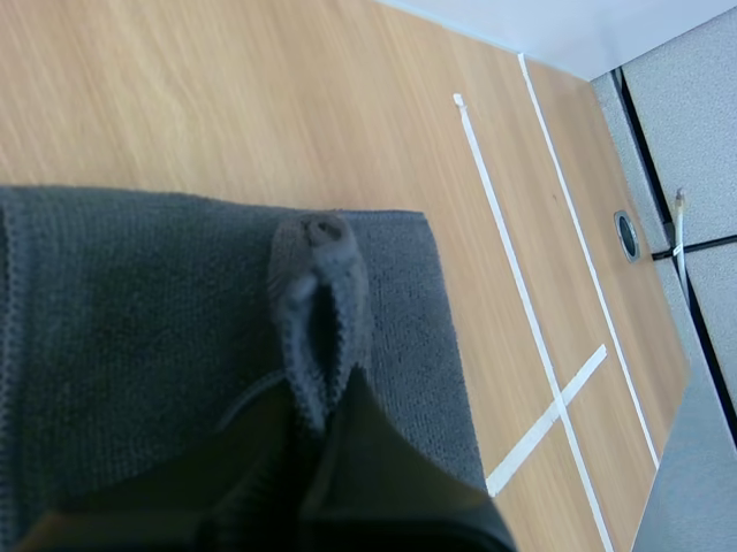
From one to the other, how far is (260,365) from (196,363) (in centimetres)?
1.8

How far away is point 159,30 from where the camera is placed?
0.168 metres

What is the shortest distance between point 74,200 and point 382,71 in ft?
0.660

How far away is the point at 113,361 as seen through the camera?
0.114 meters

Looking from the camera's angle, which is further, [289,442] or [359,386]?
[359,386]

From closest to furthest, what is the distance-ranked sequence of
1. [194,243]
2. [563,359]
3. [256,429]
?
[256,429], [194,243], [563,359]

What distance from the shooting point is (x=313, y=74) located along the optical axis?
22.4cm

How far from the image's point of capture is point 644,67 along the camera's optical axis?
2.015 feet

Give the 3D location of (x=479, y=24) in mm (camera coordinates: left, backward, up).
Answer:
(-84, -362, 203)

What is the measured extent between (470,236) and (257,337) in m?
0.195

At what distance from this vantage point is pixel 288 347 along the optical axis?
11.0cm

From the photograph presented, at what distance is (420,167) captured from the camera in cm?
27.4

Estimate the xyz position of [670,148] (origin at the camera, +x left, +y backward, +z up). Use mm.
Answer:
(-411, -619, 174)

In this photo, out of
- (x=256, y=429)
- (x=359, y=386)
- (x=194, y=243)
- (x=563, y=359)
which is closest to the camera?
(x=256, y=429)

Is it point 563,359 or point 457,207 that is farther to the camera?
point 563,359

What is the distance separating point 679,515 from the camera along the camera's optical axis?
0.689m

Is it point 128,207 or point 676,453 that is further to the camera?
point 676,453

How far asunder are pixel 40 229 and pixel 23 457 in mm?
52

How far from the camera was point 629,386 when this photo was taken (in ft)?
1.493

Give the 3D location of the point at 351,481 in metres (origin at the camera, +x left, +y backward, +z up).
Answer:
(0.003, -0.061, -0.029)

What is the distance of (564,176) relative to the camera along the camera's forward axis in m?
0.461

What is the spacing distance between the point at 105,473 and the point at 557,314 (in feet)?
1.119

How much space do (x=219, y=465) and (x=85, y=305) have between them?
7.0 centimetres
